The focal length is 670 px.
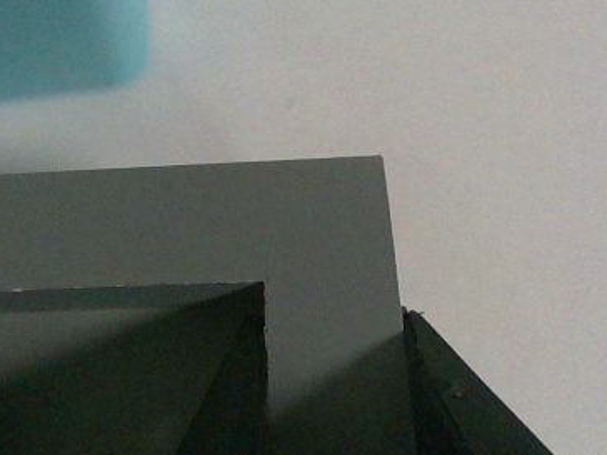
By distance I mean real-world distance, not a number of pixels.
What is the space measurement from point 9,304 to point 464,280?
145mm

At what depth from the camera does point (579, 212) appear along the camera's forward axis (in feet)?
0.712

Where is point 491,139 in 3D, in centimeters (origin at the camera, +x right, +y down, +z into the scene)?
(6.2, -3.0, 22.5)

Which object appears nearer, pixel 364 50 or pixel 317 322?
pixel 317 322

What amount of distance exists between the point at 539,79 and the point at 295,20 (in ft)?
0.288

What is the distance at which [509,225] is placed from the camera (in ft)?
0.705

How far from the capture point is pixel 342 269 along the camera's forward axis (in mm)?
95

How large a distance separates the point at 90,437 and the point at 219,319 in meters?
0.025

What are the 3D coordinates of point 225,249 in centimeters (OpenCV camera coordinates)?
(-1.1, 0.3, 9.6)

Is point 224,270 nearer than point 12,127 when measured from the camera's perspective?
Yes

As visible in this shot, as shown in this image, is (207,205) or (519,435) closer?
(519,435)

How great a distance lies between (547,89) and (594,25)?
3.3cm

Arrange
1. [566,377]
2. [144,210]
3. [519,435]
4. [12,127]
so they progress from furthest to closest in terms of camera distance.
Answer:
[12,127], [566,377], [144,210], [519,435]

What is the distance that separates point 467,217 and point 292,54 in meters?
0.083

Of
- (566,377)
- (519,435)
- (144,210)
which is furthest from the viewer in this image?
(566,377)

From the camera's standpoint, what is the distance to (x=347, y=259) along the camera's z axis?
9.5 cm

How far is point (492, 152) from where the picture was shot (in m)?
0.223

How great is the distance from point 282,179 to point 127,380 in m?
0.038

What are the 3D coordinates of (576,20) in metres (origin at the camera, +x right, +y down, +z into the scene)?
(0.098, -0.075, 0.241)

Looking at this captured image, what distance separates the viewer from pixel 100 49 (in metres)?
0.194

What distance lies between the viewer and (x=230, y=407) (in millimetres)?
81

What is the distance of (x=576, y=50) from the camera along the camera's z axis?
0.237 meters

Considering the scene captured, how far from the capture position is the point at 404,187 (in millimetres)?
218
